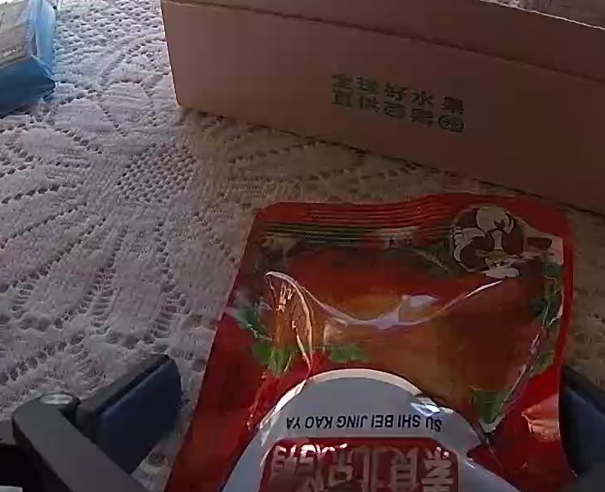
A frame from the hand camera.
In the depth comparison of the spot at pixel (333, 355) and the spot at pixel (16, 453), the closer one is the spot at pixel (16, 453).
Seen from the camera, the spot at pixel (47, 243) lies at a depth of 19.8 centimeters.
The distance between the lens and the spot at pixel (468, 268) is 14.0 centimeters.
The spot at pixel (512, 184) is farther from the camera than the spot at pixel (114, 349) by 3.7 centimeters.
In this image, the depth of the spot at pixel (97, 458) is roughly 7.4 centimeters.
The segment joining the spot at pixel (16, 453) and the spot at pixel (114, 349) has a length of 8.9 centimeters.
